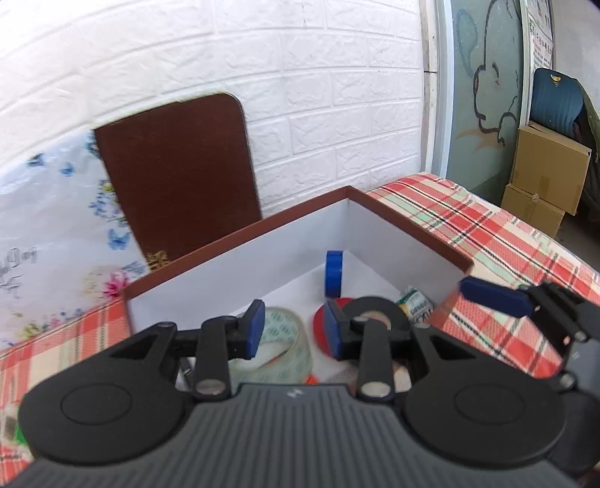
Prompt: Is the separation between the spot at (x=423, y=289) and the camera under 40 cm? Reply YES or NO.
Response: YES

